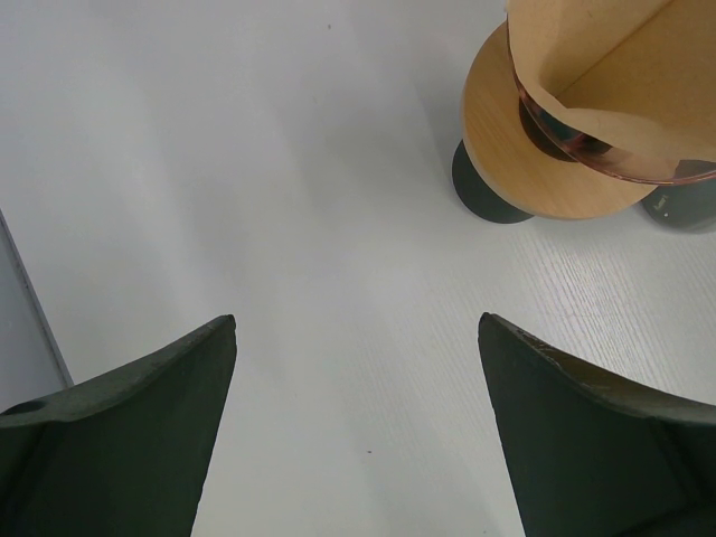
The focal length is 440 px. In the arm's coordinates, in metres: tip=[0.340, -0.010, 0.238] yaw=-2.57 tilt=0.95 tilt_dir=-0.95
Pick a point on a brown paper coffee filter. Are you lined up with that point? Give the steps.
Brown paper coffee filter: at (622, 69)
Where the gripper would land if it went straight down: (378, 309)
Gap right in the image ≈ 0.125 m
Gap up in the image ≈ 0.119 m
Image right, in the arm's axes = (cos(yaw), sin(yaw)) = (cos(-2.57), sin(-2.57)) = (-0.841, -0.541)
Image up, in the arm's axes = (-sin(yaw), cos(yaw)) = (0.541, -0.841)
Move = gap right × image right + gap up × image up = 0.125 × (-0.841, -0.541) + 0.119 × (0.541, -0.841) = (-0.041, -0.168) m
Goal = tip + move = (0.340, -0.010) + (-0.041, -0.168) = (0.299, -0.178) m
Length of the move = √((-0.041)² + (-0.168)²) = 0.173 m
Lined up (within 0.02 m)? 0.173 ≥ 0.02, so no
